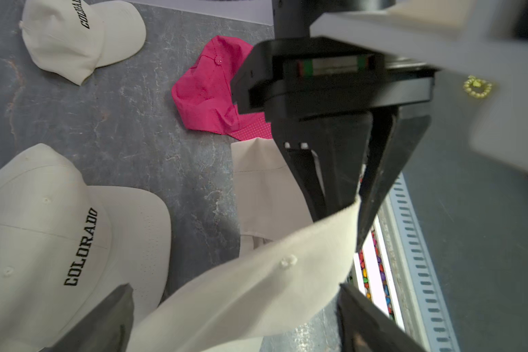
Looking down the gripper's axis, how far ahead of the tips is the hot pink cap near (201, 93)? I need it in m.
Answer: 0.360
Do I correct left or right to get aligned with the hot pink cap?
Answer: left
